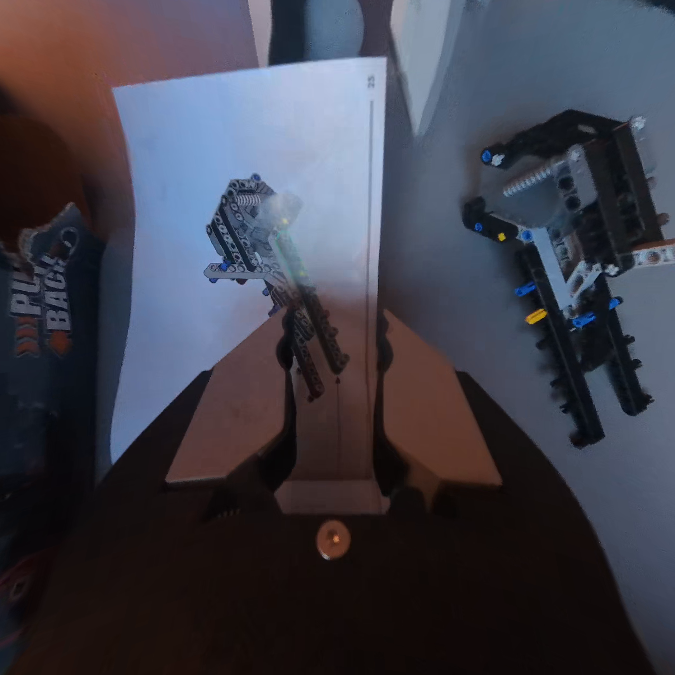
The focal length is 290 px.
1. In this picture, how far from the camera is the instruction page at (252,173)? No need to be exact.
approx. 6 in
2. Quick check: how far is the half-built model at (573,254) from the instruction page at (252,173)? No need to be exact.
approx. 7 in
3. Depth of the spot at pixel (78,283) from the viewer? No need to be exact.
approx. 5 in
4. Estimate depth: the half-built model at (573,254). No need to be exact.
approx. 6 in
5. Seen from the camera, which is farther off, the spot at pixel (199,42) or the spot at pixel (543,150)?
the spot at pixel (199,42)
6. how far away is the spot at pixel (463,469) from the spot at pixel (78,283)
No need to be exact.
approx. 7 in
